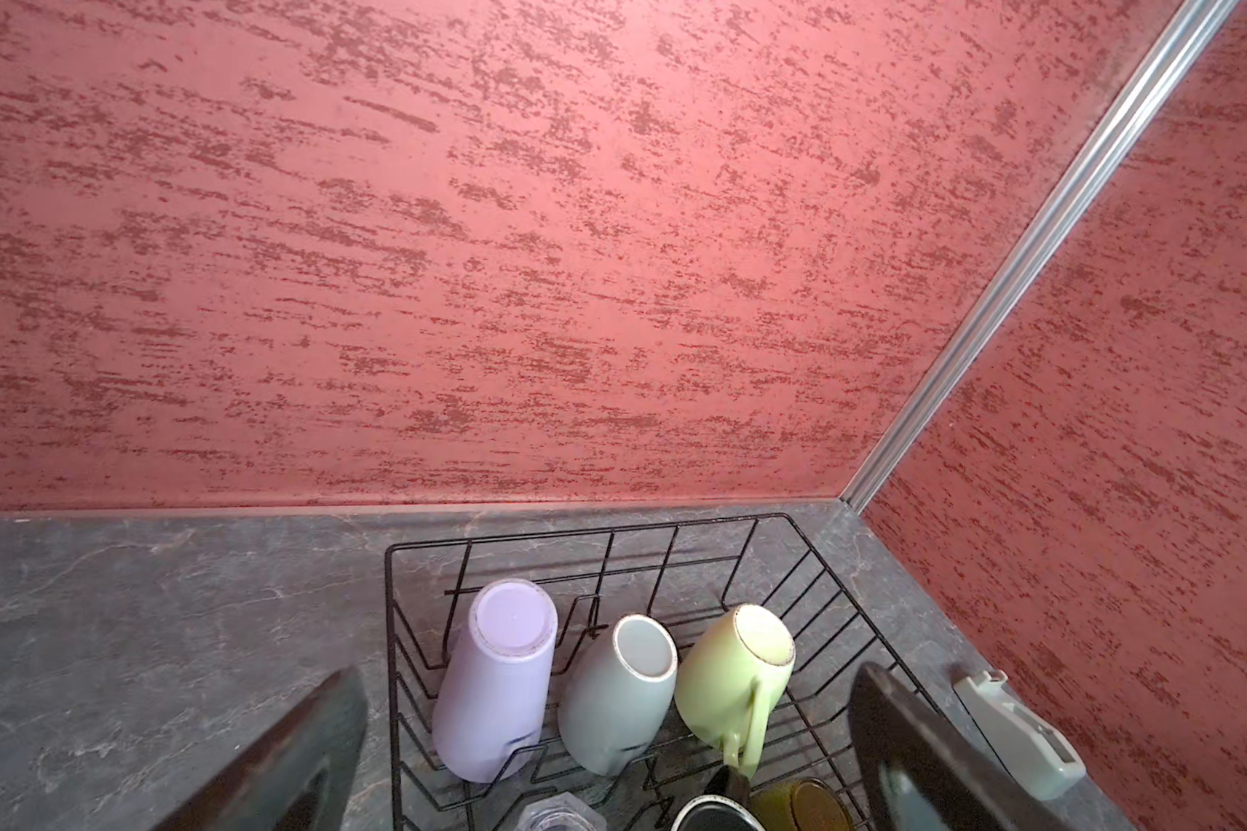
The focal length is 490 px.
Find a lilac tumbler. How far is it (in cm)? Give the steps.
Position in the image: (491, 699)
Opposite edges: (474, 782), (518, 578)
Size in the image = √((518 - 474)² + (782 - 578)²) = 209 px
Real size ≈ 14.3 cm
Depth = focal length × real size / size in the image = 490 × 14.3 / 209 = 33.5 cm
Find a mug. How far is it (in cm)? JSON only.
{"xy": [734, 672], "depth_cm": 40.6}
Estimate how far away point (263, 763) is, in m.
0.07
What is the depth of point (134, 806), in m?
0.31
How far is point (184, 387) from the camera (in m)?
0.44
